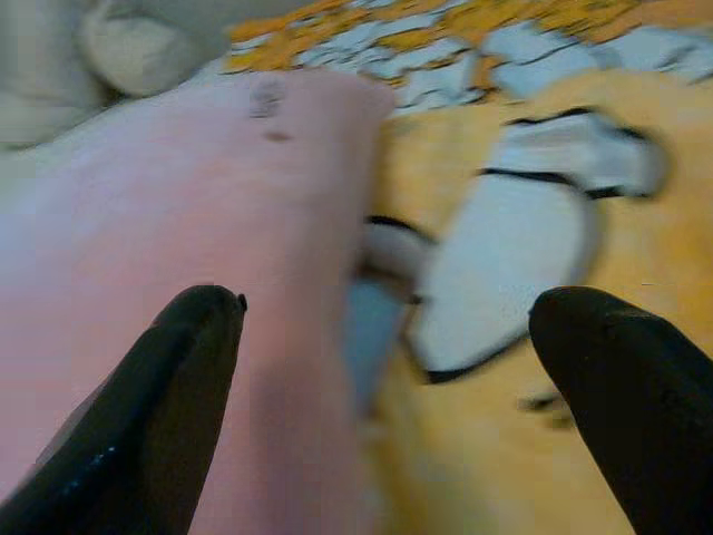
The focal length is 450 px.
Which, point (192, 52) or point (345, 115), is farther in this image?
point (192, 52)

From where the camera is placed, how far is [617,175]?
0.188m

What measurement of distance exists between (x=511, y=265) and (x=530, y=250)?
0.010 meters

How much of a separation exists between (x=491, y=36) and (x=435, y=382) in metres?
0.507

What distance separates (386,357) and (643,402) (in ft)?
0.468

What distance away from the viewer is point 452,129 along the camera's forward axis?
326 mm

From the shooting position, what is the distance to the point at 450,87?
0.467 meters

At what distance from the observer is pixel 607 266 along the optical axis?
0.171 m

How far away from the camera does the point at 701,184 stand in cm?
16.8

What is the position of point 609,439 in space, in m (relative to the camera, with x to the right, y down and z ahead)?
(0.044, 0.030, 0.078)

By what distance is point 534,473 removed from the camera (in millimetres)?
156

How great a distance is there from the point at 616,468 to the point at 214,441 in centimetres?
7.2

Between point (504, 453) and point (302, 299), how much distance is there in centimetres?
9.2

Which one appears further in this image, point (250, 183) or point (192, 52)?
point (192, 52)

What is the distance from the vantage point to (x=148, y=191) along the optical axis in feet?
0.593

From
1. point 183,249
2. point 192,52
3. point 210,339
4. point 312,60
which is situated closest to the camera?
point 210,339

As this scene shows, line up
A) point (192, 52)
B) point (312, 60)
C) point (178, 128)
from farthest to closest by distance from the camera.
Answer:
point (192, 52), point (312, 60), point (178, 128)

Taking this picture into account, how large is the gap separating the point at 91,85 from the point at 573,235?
1.101 m

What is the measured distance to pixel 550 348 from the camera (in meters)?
0.097

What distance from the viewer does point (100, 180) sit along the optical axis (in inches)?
7.78

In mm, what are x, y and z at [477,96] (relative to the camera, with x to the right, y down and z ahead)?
(116, -160, 430)

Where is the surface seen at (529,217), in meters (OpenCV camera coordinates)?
(0.077, -0.021, 0.200)

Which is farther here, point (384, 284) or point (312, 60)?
point (312, 60)
